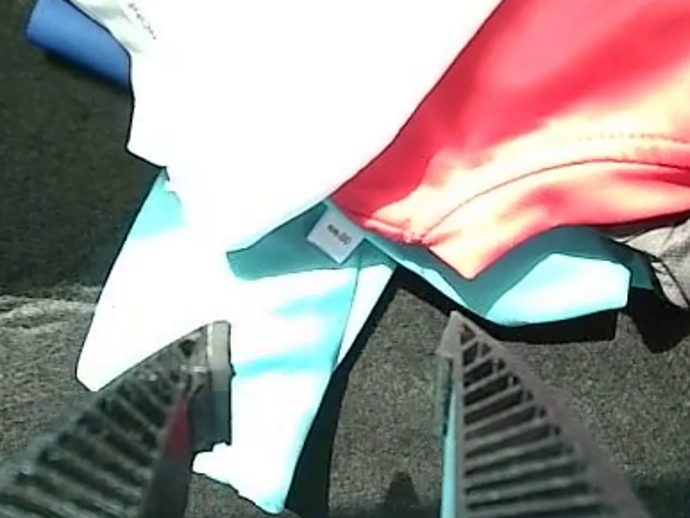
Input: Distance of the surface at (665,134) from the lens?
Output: The range from the camera to the surface at (665,134) is 0.199 m.
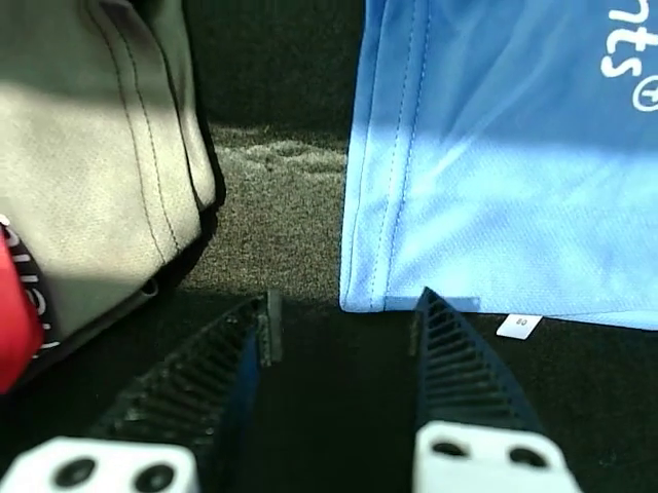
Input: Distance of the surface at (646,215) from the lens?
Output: The range from the camera to the surface at (646,215) is 0.173 m.
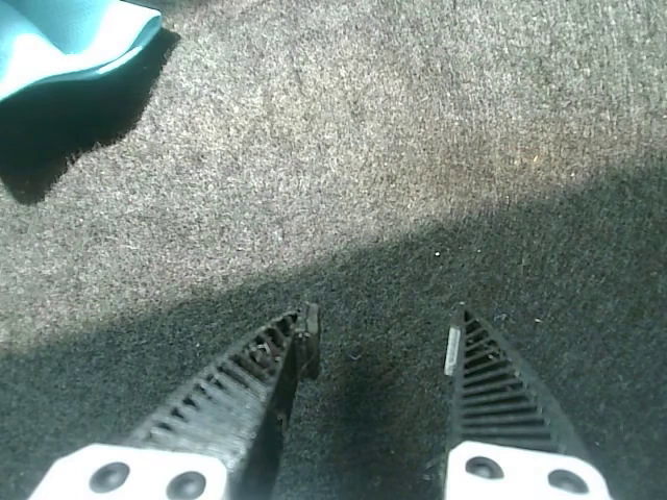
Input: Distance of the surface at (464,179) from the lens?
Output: The range from the camera to the surface at (464,179) is 0.163 m.
